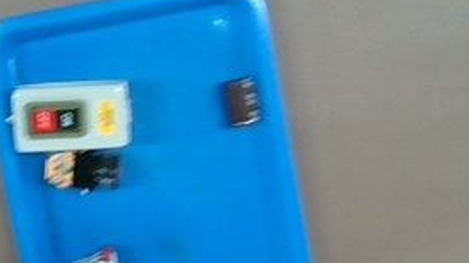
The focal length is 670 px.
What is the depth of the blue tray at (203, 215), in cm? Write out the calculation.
Actual size ~ 26.3 cm
Edges: (7, 199), (289, 144)
Size in pixels = sqrt((289 - 7)**2 + (199 - 144)**2) = 287 px
Depth = focal length * actual size / size in pixels = 670 * 26.3 / 287 = 61.4 cm
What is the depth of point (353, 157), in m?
0.64
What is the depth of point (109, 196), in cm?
64.2
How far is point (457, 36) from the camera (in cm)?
62.9
